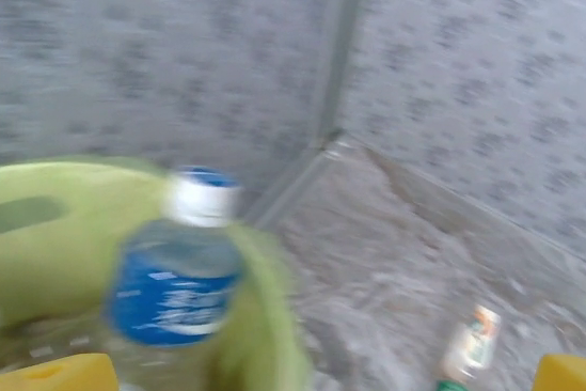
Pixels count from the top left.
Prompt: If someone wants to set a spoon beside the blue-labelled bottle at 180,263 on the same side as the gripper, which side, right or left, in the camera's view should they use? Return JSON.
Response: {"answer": "right"}

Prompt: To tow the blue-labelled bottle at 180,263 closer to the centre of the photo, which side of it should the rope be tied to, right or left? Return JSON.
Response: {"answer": "right"}

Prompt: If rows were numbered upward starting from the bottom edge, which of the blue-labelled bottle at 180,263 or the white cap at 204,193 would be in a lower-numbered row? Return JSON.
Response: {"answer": "the blue-labelled bottle"}

